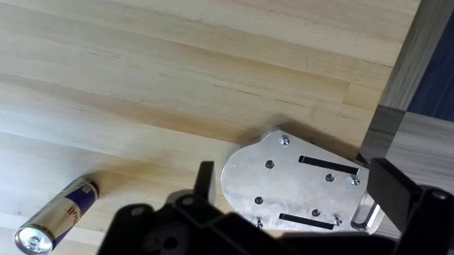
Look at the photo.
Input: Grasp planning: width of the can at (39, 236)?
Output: 0.051 meters
